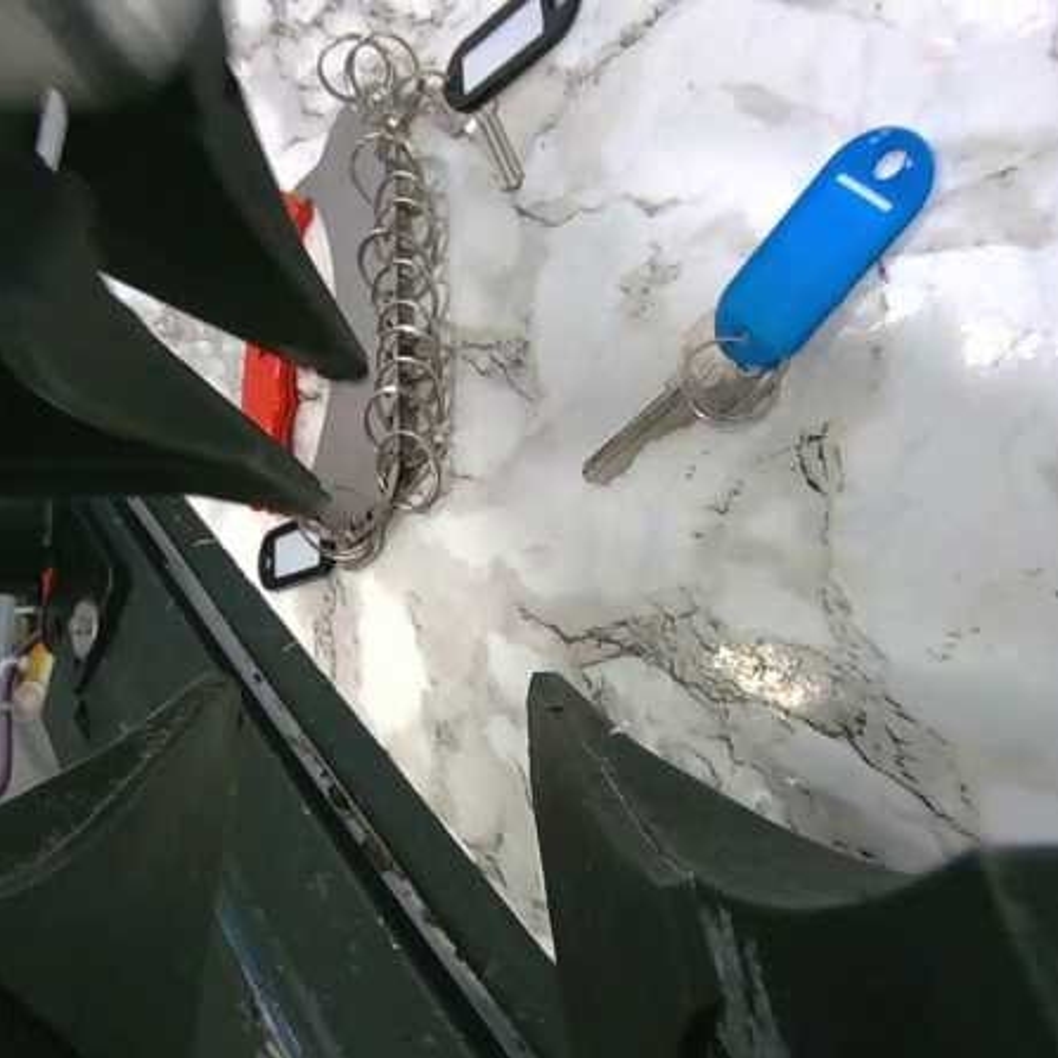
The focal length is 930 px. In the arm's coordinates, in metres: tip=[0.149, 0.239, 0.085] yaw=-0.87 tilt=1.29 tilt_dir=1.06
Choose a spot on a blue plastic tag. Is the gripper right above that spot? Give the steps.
Blue plastic tag: pixel (867, 195)
Where the gripper would land: (659, 718)
Gap right in the picture ≈ 0.059 m
Gap up in the picture ≈ 0.089 m
Picture right, in the arm's axes = (cos(yaw), sin(yaw)) = (cos(-0.87), sin(-0.87)) = (0.645, -0.764)
Picture up, in the arm's axes = (-sin(yaw), cos(yaw)) = (0.764, 0.645)
Move = gap right × picture right + gap up × picture up = 0.059 × (0.645, -0.764) + 0.089 × (0.764, 0.645) = (0.106, 0.012) m
Goal = tip + move = (0.149, 0.239) + (0.106, 0.012) = (0.255, 0.251) m
Length of the move = √(0.106² + 0.012²) = 0.107 m
Lined up (within 0.02 m)? 0.107 ≥ 0.02, so no
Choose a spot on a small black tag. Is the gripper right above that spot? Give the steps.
Small black tag: pixel (488, 53)
Where the gripper would land: (659, 718)
Gap right in the picture ≈ -0.034 m
Gap up in the picture ≈ 0.188 m
Picture right, in the arm's axes = (cos(yaw), sin(yaw)) = (cos(-0.87), sin(-0.87)) = (0.645, -0.764)
Picture up, in the arm's axes = (-sin(yaw), cos(yaw)) = (0.764, 0.645)
Move = gap right × picture right + gap up × picture up = -0.034 × (0.645, -0.764) + 0.188 × (0.764, 0.645) = (0.122, 0.147) m
Goal = tip + move = (0.149, 0.239) + (0.122, 0.147) = (0.271, 0.386) m
Length of the move = √(0.122² + 0.147²) = 0.191 m
Lined up (within 0.02 m)? 0.191 ≥ 0.02, so no
